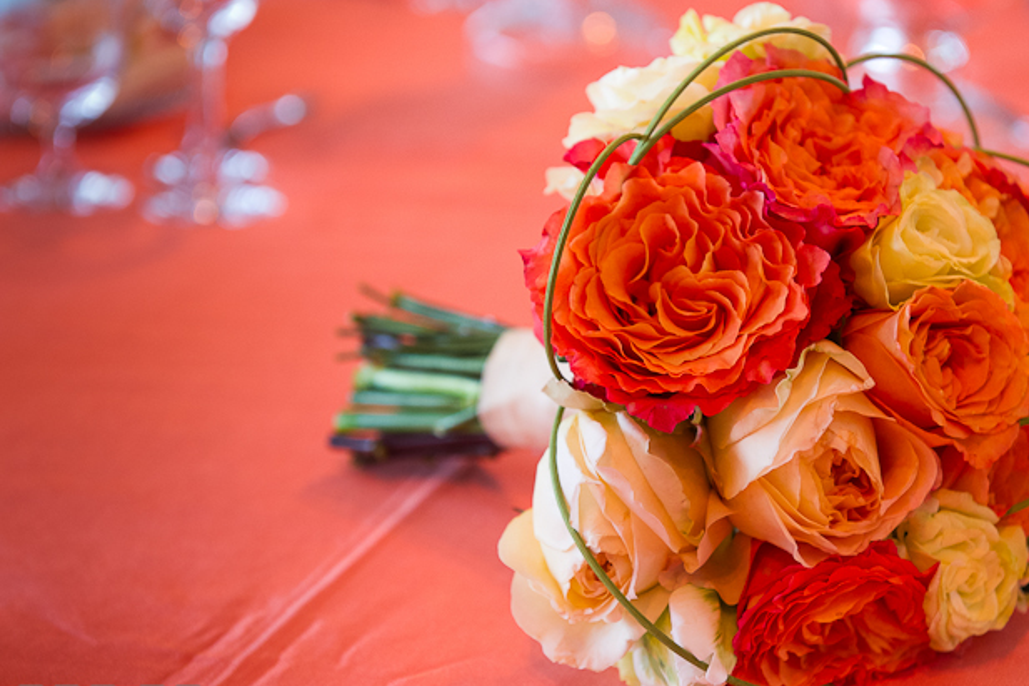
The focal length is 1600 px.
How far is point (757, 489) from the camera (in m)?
0.52
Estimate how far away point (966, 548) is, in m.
0.55
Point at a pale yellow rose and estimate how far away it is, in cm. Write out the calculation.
Pixel: (621, 531)
Endpoints: (544, 651), (677, 434)
Apparent span = √((677 - 544)² + (651 - 434)²) = 255 px
Physical span ≈ 8.4 cm
Distance from the camera = focal length · physical span / apparent span = 1600 · 8.4 / 255 = 52.7 cm
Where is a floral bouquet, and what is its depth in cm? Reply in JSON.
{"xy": [791, 378], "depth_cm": 51.3}
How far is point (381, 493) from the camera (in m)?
0.72
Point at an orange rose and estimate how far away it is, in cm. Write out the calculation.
Pixel: (681, 291)
Endpoints: (527, 274), (844, 307)
Apparent span = √((844 - 527)² + (307 - 274)²) = 319 px
Physical span ≈ 10.1 cm
Distance from the camera = focal length · physical span / apparent span = 1600 · 10.1 / 319 = 50.7 cm
